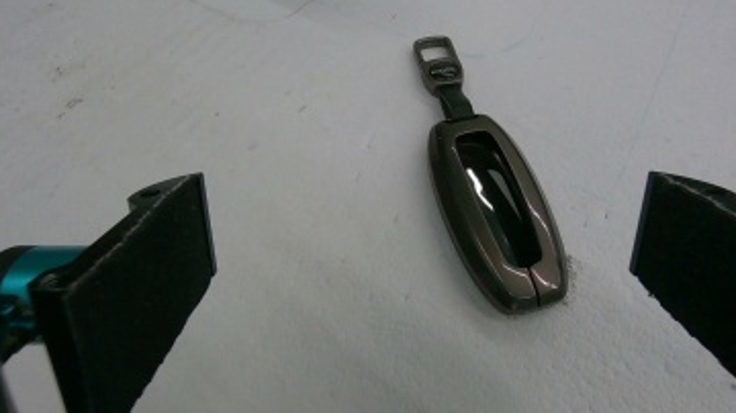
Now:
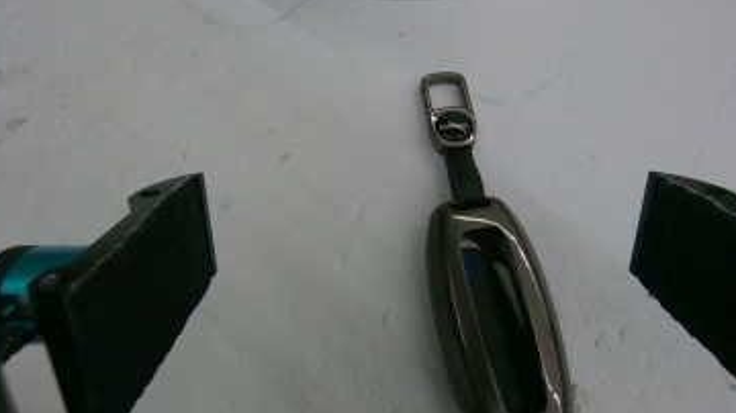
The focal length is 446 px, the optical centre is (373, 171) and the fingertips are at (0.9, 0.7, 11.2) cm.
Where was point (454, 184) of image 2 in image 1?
[447, 108]
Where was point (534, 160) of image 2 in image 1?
[515, 94]
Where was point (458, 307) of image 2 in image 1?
[459, 193]
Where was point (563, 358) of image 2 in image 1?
[557, 236]
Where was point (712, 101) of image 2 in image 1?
[663, 43]
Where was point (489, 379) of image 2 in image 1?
[490, 240]
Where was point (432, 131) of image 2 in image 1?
[426, 77]
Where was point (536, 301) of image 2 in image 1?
[528, 183]
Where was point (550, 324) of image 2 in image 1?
[540, 199]
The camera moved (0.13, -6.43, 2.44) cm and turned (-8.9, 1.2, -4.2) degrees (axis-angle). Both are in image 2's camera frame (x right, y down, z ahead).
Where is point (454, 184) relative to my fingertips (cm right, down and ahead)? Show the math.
Match in image 1: (447, 108)
Lens distortion: small
Without the rotation = (447, 108) rotated by (8.9, -1.2, 4.2) degrees = (447, 41)
Parallax in y = 41 − 184 = -143 px
Pixels from centre = 41 − 171 = -130 px
Depth = (focal length × move down − pixels from centre × move ahead) / parallax = (446 × (-6.43) − (-130) × 2.44) / (-143) = (-2867.78 − (-317.2)) / (-143) = -2550.58 / (-143) = 17.8 cm
Right of the camera = (x − centre x) × depth / focal length = (454 − 373) × 17.8 / 446 = 3.2 cm
Down from the camera = (y − centre y) × depth / focal length = (184 − 171) × 17.8 / 446 = 0.5 cm
From the fingertips = (right, down, depth) − fingertips = (3.2, 0.5, 17.8) − (0.9, 0.7, 11.2) = (2.3, -0.2, 6.6) cm
Between the fingers? no
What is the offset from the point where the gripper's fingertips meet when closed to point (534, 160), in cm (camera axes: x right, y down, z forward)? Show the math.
Match in image 1: (515, 94)
Lens distortion: small
Without the rotation = (515, 94) rotated by (8.9, -1.2, 4.2) degrees = (518, 32)
Parallax in y = 32 − 160 = -128 px
Pixels from centre = 32 − 171 = -139 px
Depth = (focal length × move down − pixels from centre × move ahead) / parallax = (446 × (-6.43) − (-139) × 2.44) / (-128) = (-2867.78 − (-339.16)) / (-128) = -2528.62 / (-128) = 19.8 cm
Right of the camera = (x − centre x) × depth / focal length = (534 − 373) × 19.8 / 446 = 7.1 cm
Down from the camera = (y − centre y) × depth / focal length = (160 − 171) × 19.8 / 446 = -0.5 cm
From the fingertips = (right, down, depth) − fingertips = (7.1, -0.5, 19.8) − (0.9, 0.7, 11.2) = (6.2, -1.2, 8.6) cm
Between the fingers? no
